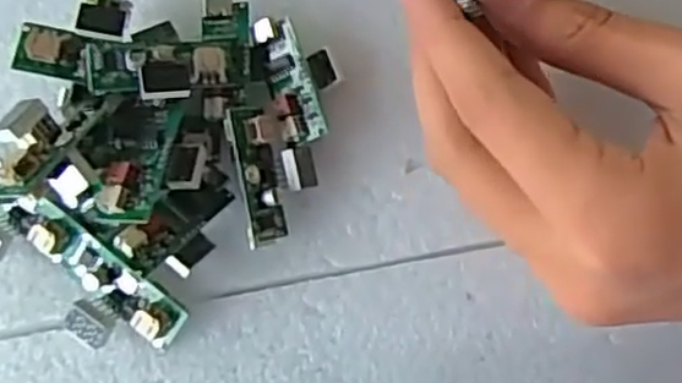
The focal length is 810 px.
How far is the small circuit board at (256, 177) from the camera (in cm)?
23.3
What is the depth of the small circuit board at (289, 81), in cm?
24.4
